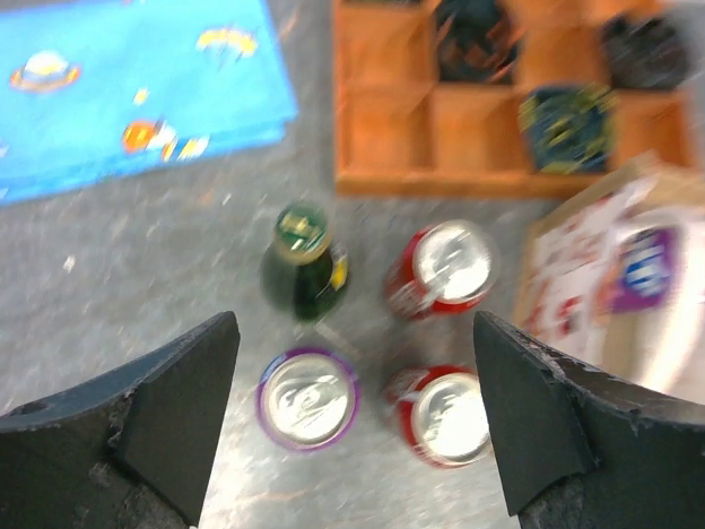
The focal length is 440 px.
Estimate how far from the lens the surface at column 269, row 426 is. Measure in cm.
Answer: Its depth is about 27 cm.
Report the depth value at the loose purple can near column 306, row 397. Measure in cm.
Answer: About 27 cm from the camera.
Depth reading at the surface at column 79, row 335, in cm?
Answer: About 37 cm from the camera.
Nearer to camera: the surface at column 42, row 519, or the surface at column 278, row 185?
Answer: Going with the surface at column 42, row 519.
